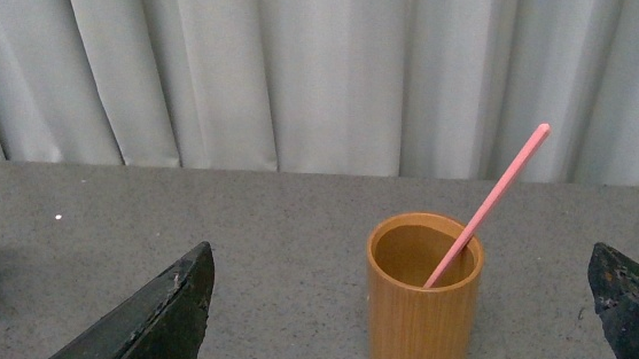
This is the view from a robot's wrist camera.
(1) From the camera, how far is the thin pink chopstick (inches)?
Solution: 11.6 inches
(2) From the wrist camera, does the thin pink chopstick show up left or right of the gripper?
Solution: right
